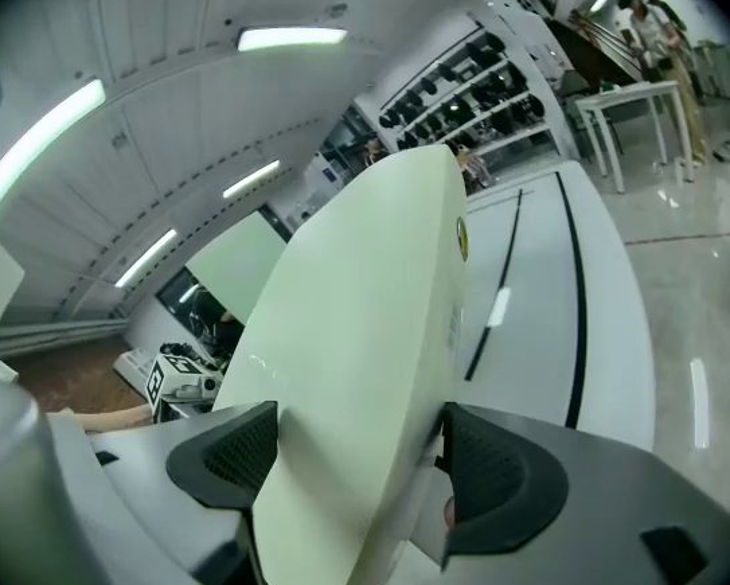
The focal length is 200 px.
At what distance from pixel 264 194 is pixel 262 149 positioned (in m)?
1.68

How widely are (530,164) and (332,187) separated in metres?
4.86

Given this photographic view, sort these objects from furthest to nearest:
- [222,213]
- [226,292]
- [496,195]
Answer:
[222,213] → [226,292] → [496,195]

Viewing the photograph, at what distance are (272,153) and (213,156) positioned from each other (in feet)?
4.67

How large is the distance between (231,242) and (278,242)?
13.0 centimetres

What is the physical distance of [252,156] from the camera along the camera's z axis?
292.2cm

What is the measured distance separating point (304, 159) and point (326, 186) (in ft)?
3.44

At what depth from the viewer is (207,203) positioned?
310.7 centimetres

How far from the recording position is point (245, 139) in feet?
7.93

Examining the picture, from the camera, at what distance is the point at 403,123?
2.44 metres

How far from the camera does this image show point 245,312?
488mm

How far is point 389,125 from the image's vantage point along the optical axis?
2520 mm

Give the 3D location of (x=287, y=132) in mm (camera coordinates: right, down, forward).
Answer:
(-1403, -2955, 3077)

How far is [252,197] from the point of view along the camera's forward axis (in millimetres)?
4345

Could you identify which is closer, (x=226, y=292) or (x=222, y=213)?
(x=226, y=292)

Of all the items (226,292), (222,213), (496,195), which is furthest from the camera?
(222,213)

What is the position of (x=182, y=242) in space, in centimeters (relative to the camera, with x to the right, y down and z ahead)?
(-389.2, -112.1, 341.9)

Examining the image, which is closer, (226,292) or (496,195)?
(496,195)

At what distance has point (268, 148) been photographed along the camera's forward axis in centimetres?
307.8

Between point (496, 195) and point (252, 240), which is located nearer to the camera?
point (496, 195)

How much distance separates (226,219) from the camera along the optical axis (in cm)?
408.1

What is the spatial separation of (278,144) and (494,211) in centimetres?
431.8

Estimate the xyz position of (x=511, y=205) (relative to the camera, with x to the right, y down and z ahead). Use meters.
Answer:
(0.260, -0.158, 0.305)
